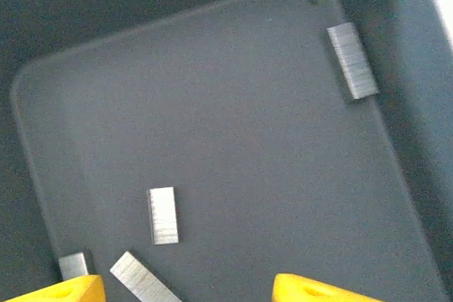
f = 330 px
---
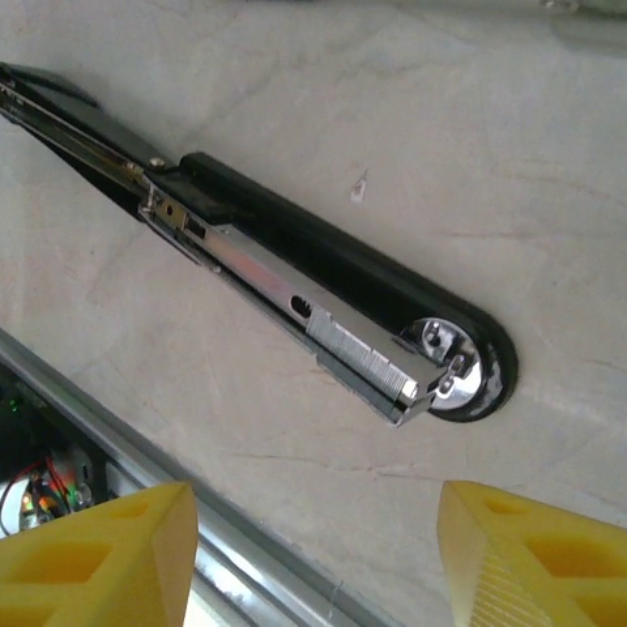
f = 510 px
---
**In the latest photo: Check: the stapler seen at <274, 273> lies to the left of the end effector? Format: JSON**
{"result": true}

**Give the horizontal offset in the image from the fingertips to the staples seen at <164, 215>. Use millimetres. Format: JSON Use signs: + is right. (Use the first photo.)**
{"right_mm": -11}

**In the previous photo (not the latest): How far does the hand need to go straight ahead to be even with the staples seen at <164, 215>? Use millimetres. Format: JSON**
{"result_mm": 60}

